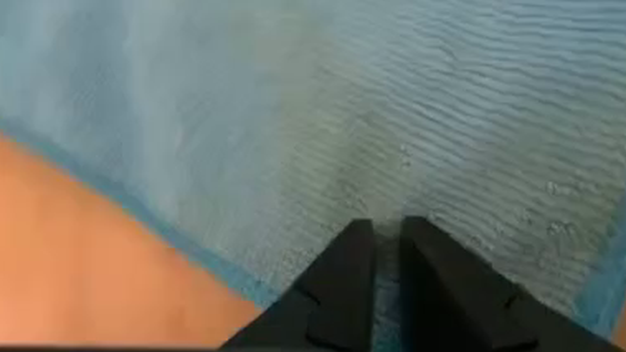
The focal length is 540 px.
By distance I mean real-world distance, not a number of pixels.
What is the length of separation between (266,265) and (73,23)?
0.291 feet

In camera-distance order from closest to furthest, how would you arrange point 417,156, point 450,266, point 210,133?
point 450,266
point 417,156
point 210,133

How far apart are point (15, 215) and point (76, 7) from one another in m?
0.060

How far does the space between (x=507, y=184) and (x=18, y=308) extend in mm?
127

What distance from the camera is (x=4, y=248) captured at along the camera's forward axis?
0.150 meters

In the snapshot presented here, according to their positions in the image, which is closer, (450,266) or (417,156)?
(450,266)

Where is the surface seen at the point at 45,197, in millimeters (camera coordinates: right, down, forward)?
(-71, 6, 146)

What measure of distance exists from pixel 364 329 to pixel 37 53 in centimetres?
13.4

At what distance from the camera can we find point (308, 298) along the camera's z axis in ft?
0.231

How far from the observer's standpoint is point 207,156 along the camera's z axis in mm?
127

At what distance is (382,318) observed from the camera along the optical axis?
0.105 metres

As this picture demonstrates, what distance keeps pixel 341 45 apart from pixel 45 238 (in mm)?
93

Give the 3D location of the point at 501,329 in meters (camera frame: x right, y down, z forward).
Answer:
(0.022, 0.018, 0.062)

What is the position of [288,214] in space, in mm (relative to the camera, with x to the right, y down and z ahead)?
(-5, 8, 117)

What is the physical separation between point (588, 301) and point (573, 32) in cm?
4.9

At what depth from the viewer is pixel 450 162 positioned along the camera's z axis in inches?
4.07

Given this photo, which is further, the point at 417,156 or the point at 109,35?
the point at 109,35

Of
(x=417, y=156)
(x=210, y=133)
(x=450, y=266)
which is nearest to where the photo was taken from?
(x=450, y=266)

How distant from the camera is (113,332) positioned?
13.2 centimetres

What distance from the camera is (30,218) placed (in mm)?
147

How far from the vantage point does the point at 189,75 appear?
13.1 centimetres

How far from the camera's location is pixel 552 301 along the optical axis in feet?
0.308

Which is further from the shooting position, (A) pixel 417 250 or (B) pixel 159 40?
(B) pixel 159 40
